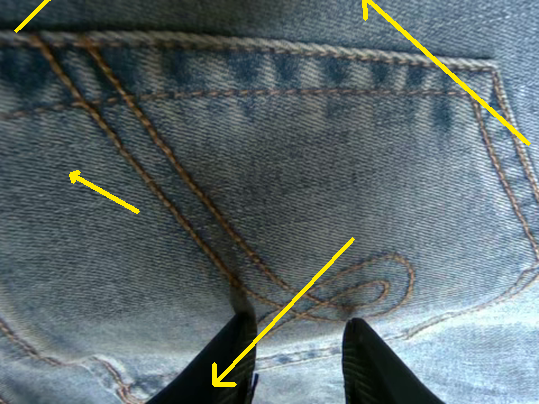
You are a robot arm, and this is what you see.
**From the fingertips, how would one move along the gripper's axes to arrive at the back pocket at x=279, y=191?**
Left by 0.2 in, up by 1.6 in, forward by 0.1 in

